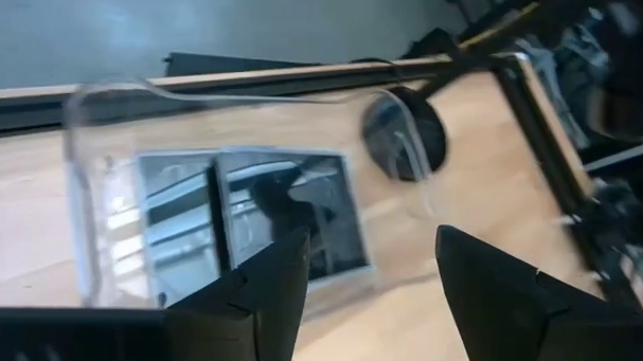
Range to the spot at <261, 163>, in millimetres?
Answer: 316 millimetres.
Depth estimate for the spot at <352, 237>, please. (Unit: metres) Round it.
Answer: Around 0.35 metres.
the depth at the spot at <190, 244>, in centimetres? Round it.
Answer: It's roughly 29 centimetres from the lens.
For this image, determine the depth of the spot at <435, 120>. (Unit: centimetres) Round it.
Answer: 47 centimetres, roughly.
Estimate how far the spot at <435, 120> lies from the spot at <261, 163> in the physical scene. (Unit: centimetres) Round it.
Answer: approx 27 centimetres
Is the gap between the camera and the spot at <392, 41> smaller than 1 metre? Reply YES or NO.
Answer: NO
